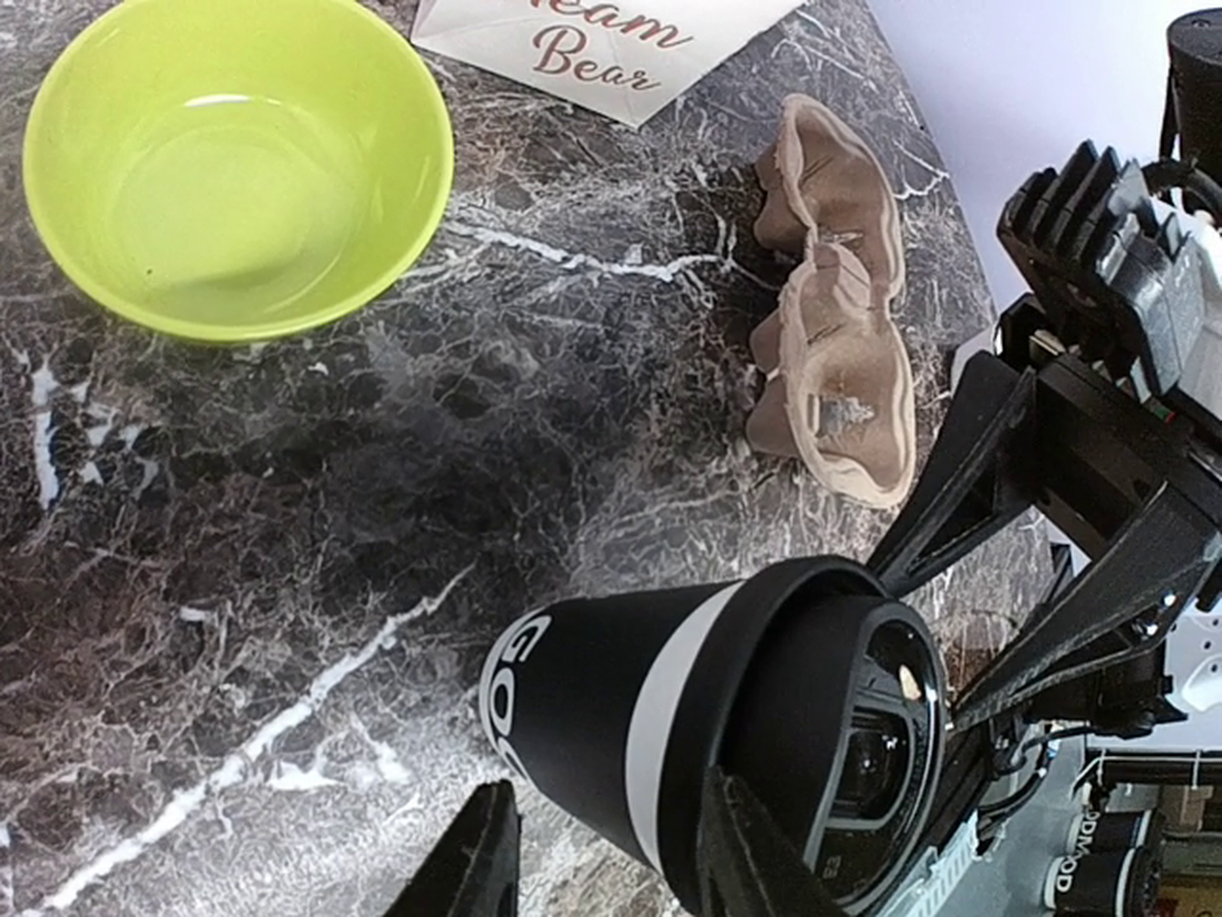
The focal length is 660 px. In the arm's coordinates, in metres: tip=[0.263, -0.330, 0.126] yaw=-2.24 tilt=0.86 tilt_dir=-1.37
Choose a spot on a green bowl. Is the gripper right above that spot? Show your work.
Green bowl: pixel (363, 211)
Spot straight below the gripper: (386, 703)
Error right in the image ≈ -0.022 m
Error up in the image ≈ 0.143 m
Image right, in the arm's axes = (cos(yaw), sin(yaw)) = (cos(-2.24), sin(-2.24)) = (-0.620, -0.784)
Image up, in the arm's axes = (-sin(yaw), cos(yaw)) = (0.784, -0.620)
Move = error right * image right + error up * image up = -0.022 * (-0.620, -0.784) + 0.143 * (0.784, -0.620) = (0.126, -0.071) m
New position = tip + move = (0.263, -0.330) + (0.126, -0.071) = (0.389, -0.401) m
Length of the move = sqrt(0.126^2 + (-0.071)^2) = 0.145 m
Lined up (within 0.02 m)? 0.145 >= 0.02, so no
